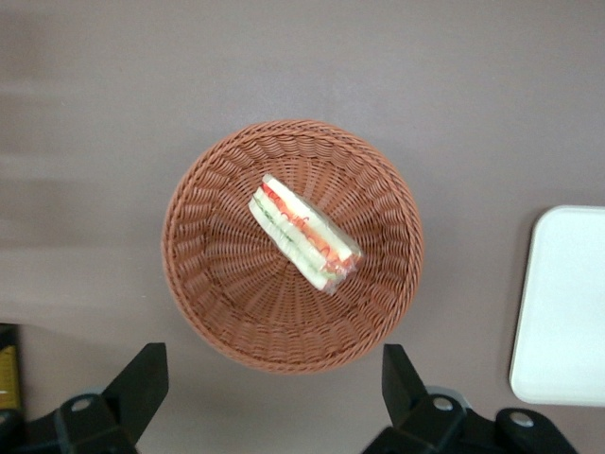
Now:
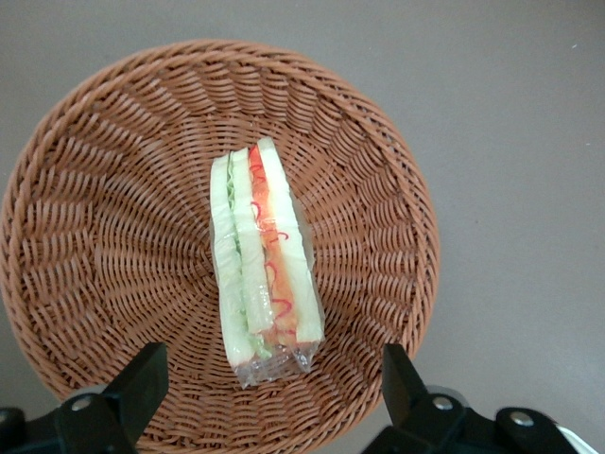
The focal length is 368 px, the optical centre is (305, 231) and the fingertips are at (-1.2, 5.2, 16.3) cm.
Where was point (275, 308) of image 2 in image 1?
[323, 254]
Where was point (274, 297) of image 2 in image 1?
[320, 249]
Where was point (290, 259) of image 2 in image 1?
[316, 227]
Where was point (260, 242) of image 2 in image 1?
[297, 229]
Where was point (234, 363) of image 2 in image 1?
[320, 288]
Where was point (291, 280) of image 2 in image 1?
[321, 236]
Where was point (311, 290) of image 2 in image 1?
[333, 234]
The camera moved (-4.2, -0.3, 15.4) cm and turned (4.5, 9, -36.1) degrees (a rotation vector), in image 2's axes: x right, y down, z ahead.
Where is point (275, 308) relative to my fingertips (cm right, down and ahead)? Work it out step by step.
In image 1: (323, 254)
Lens distortion: small
With the camera's turn undone = (323, 254) rotated by (-4.5, -9, 36.1) degrees = (242, 270)
Parallax in y = 270 - 308 = -38 px
Pixels from centre = 270 - 231 = 39 px
Depth = (focal length × move down - pixels from centre × move ahead) / parallax = (368 × (-0.3) - 39 × 15.4) / (-38) = (-110.4 - 600.6) / (-38) = -711 / (-38) = 18.7 cm
Right of the camera = (x - centre x) × depth / focal length = (275 - 305) × 18.7 / 368 = -1.5 cm
Down from the camera = (y - centre y) × depth / focal length = (308 - 231) × 18.7 / 368 = 3.9 cm
Offset = (right, down, depth) - fingertips = (-1.5, 3.9, 18.7) - (-1.2, 5.2, 16.3) = (-0.3, -1.3, 2.4) cm
Between the fingers? no
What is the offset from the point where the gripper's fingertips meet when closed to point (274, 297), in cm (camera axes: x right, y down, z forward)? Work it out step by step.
In image 1: (320, 249)
Lens distortion: small
With the camera's turn undone = (320, 249) rotated by (-4.5, -9, 36.1) degrees = (243, 264)
Parallax in y = 264 - 297 = -33 px
Pixels from centre = 264 - 231 = 33 px
Depth = (focal length × move down - pixels from centre × move ahead) / parallax = (368 × (-0.3) - 33 × 15.4) / (-33) = (-110.4 - 508.2) / (-33) = -618.6 / (-33) = 18.7 cm
Right of the camera = (x - centre x) × depth / focal length = (274 - 305) × 18.7 / 368 = -1.6 cm
Down from the camera = (y - centre y) × depth / focal length = (297 - 231) × 18.7 / 368 = 3.4 cm
Offset = (right, down, depth) - fingertips = (-1.6, 3.4, 18.7) - (-1.2, 5.2, 16.3) = (-0.4, -1.8, 2.4) cm
Between the fingers? no
